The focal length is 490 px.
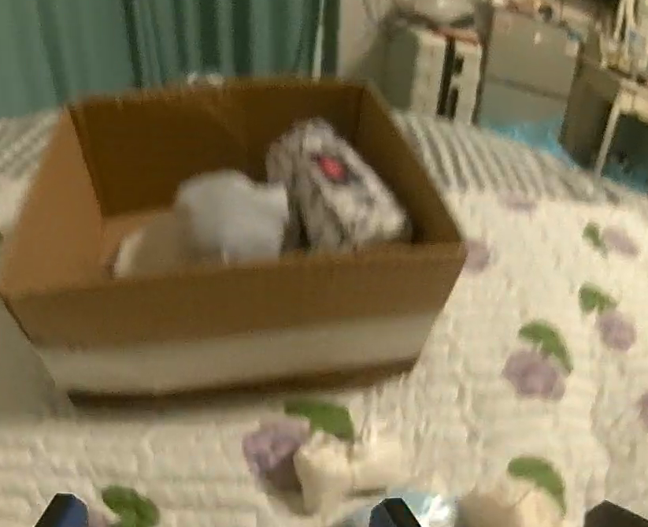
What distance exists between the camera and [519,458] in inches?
10.15

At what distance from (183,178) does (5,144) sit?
0.305 metres

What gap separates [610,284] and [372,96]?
257 millimetres

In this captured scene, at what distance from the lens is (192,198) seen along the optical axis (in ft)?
0.937

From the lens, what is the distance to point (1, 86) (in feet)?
3.392

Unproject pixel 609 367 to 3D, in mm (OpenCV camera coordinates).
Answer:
(224, 63, 324)

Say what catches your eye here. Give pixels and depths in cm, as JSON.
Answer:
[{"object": "grey-white plush", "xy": [228, 220], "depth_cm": 26.6}, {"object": "patterned pack", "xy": [338, 189], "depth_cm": 27.1}, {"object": "white sock roll", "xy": [338, 465], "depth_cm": 22.1}, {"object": "quilt", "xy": [149, 480], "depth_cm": 21.8}, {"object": "cardboard box", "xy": [228, 299], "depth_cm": 20.7}]

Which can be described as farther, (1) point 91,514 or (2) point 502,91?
(2) point 502,91

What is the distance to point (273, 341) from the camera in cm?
23.3

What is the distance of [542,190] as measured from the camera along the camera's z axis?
0.487m

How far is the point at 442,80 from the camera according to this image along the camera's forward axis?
1.716 meters

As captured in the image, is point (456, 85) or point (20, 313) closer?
point (20, 313)

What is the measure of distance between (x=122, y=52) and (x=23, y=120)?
1.583 meters

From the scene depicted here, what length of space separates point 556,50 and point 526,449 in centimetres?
189.2

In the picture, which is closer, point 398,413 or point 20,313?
point 20,313

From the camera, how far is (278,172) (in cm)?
30.8

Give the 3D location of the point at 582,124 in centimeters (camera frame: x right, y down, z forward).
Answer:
(121.8, -70.6, 198.5)

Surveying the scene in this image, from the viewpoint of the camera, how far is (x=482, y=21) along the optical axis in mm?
1635
